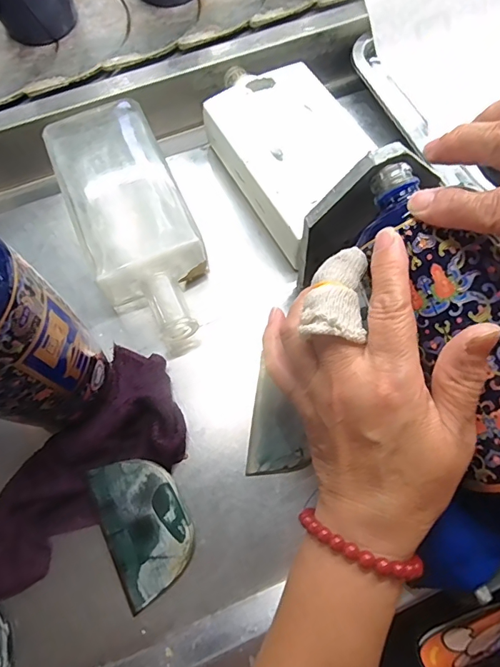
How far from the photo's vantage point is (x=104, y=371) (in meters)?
0.320

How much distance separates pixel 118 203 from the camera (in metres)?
0.353

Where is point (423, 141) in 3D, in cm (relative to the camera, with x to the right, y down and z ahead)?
(15.6, -17.3, 39.7)

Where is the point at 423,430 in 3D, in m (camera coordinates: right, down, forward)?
(0.079, 0.044, 0.200)

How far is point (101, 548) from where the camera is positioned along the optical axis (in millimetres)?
305

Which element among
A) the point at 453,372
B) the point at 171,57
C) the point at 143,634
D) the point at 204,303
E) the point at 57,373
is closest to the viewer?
the point at 453,372

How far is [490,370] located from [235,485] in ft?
0.613

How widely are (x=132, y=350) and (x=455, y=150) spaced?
26.1 cm

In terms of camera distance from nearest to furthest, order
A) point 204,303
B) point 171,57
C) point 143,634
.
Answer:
point 143,634 < point 204,303 < point 171,57

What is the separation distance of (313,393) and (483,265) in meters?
0.107

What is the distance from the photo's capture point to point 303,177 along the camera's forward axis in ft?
1.175

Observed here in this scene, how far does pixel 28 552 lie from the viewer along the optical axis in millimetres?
302

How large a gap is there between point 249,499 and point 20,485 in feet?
0.518

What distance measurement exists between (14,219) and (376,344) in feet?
1.164

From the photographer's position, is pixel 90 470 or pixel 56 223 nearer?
pixel 90 470

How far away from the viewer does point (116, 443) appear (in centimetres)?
31.4

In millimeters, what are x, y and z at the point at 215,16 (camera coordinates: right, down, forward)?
(-36, -326, 452)

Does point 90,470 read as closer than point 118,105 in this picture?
Yes

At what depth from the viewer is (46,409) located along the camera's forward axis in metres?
0.277

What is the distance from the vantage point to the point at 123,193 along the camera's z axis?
1.166 ft

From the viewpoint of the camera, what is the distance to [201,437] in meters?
0.330

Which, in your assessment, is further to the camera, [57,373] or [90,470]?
[90,470]

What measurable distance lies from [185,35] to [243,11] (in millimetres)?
68
